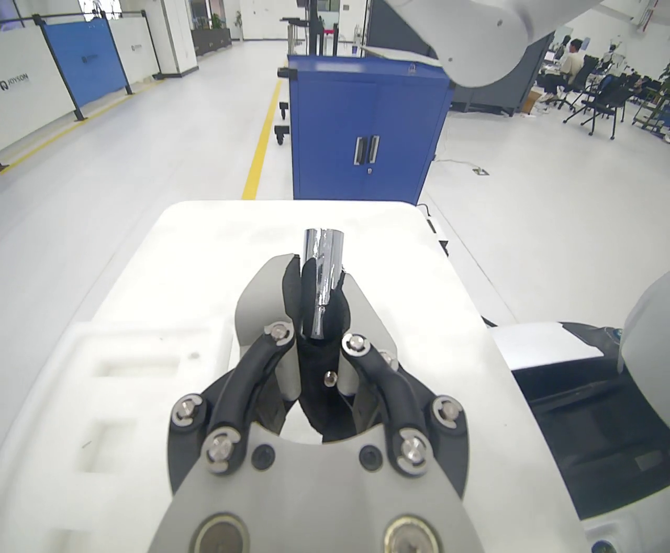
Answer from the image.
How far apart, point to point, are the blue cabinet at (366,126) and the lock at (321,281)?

1086 mm.

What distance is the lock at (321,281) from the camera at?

112 mm.

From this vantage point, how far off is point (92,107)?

3419 mm.

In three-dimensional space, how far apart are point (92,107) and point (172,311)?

5136 mm.

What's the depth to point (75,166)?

2093 mm.

